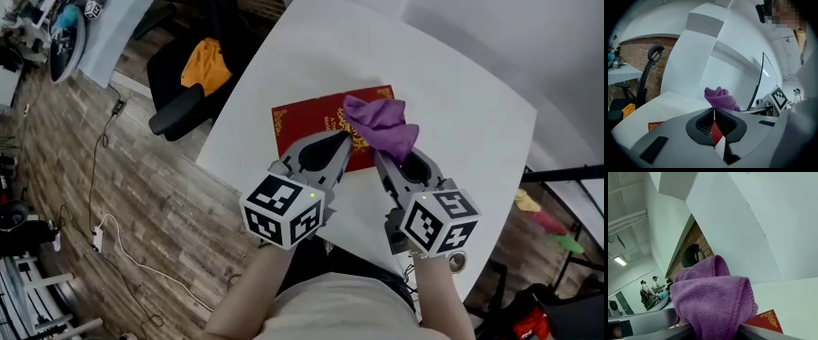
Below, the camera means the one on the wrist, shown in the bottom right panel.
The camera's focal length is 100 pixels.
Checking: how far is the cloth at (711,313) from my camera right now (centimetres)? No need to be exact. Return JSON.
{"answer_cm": 8}
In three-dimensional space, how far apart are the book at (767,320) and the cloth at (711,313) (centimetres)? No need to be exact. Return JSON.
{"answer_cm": 18}
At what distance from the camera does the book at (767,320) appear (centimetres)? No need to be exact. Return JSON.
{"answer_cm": 18}
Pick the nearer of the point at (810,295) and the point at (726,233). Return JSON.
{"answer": "point at (810,295)"}
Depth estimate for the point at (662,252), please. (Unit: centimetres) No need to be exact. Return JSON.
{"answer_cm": 246}
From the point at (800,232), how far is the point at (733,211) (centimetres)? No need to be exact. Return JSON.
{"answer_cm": 29}
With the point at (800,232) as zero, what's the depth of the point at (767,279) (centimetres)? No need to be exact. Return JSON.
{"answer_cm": 16}
